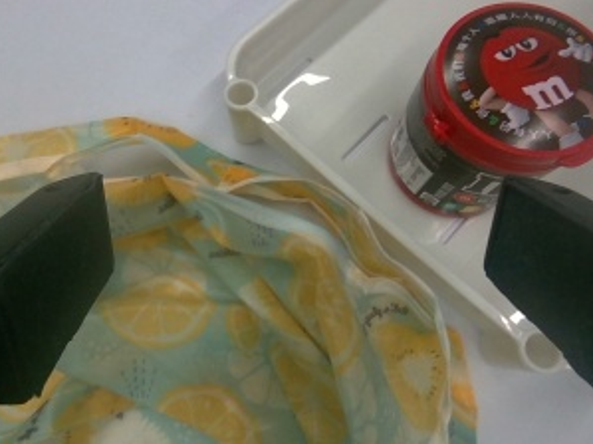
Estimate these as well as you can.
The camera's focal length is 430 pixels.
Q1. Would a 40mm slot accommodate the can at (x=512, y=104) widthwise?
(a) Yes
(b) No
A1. b

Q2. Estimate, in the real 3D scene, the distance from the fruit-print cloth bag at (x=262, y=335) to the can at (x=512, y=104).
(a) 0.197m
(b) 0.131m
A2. b

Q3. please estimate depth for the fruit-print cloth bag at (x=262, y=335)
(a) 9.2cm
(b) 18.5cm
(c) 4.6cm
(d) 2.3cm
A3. b

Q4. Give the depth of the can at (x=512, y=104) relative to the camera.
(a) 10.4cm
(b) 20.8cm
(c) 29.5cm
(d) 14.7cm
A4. d

